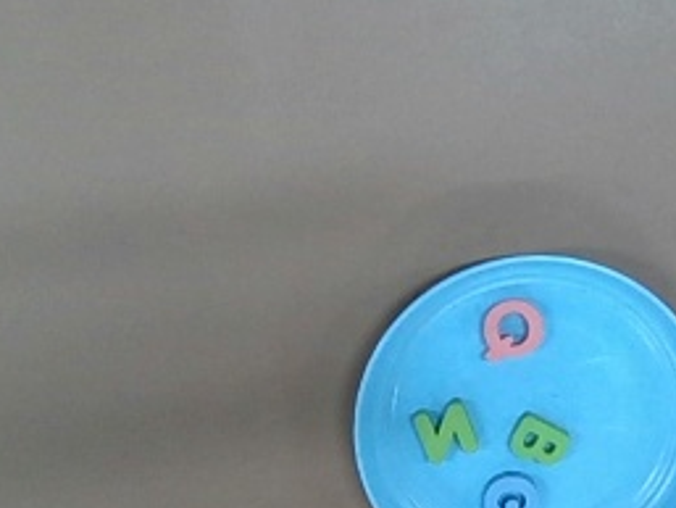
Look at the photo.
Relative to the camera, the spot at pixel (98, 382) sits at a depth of 59 cm.
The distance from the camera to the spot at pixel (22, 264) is 58 cm.
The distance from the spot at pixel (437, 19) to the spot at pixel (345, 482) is 26 cm.
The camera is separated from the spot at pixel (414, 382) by 57 cm.
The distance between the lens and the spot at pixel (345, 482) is 59 cm.
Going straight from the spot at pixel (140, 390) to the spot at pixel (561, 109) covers 28 cm.
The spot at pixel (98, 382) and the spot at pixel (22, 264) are 8 cm apart.
